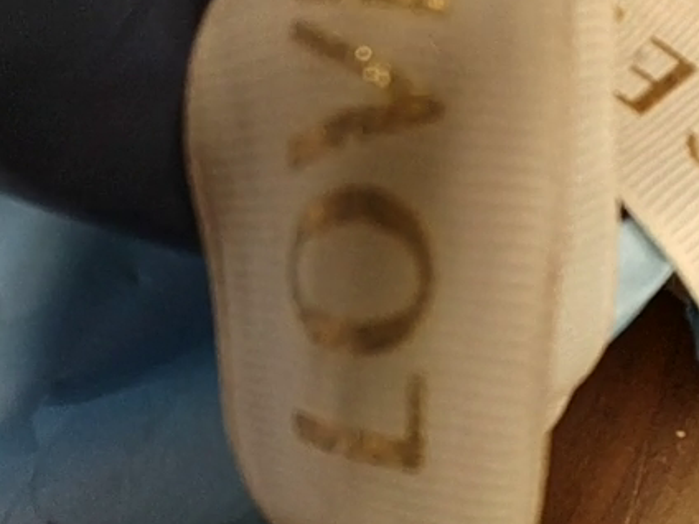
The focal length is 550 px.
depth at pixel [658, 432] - 0.090 meters
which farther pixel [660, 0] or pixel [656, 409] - Pixel [656, 409]
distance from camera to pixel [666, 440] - 0.089 meters
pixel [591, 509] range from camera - 0.090 meters
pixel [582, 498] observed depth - 0.091 meters
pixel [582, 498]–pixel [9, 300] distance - 0.107 meters
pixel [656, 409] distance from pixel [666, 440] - 0.006 meters
